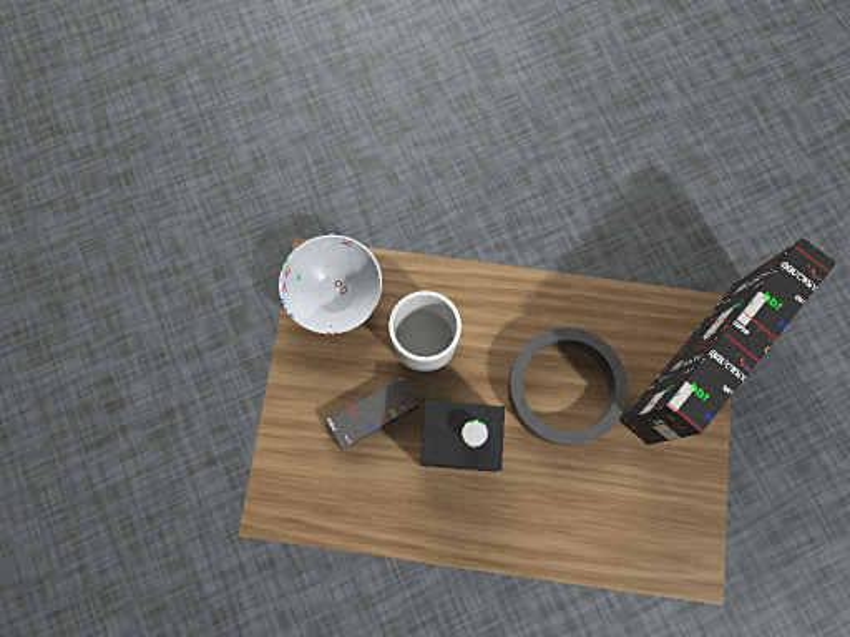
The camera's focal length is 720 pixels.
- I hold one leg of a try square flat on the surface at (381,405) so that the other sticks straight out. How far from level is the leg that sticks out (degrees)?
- 90°
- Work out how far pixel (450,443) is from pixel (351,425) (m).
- 0.09 m
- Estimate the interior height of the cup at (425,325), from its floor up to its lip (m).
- 0.05 m
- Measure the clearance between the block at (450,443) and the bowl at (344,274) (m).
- 0.08 m
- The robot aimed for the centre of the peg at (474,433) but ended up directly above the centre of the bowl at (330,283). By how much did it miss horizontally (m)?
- 0.17 m
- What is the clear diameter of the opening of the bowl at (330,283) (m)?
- 0.08 m
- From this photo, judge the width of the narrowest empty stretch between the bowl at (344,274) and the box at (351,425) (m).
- 0.05 m
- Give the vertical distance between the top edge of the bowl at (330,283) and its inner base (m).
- 0.03 m
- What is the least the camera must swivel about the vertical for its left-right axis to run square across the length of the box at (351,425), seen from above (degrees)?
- 58°
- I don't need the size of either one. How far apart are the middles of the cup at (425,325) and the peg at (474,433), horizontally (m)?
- 0.09 m
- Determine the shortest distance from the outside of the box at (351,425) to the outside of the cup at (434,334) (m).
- 0.01 m
